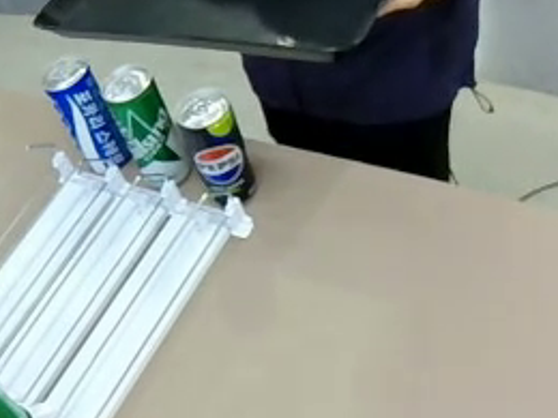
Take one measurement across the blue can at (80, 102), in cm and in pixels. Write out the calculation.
Physical span ~ 13.0 cm
Edges: (58, 61), (115, 167)
Span in pixels = sqrt((115 - 58)**2 + (167 - 61)**2) = 120 px
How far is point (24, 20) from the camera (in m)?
2.73
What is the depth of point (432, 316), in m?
0.62
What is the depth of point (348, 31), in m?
0.58
